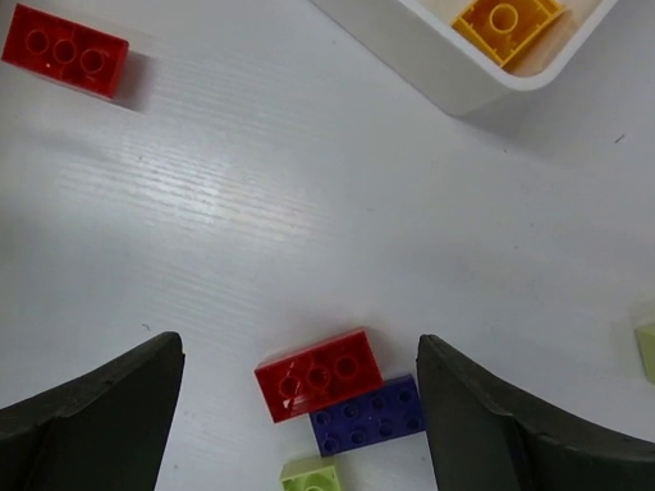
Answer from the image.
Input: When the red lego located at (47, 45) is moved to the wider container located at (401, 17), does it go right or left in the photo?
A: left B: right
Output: B
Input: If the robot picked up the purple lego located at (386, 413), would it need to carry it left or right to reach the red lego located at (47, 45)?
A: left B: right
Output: A
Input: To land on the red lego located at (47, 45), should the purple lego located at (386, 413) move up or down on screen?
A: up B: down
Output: A
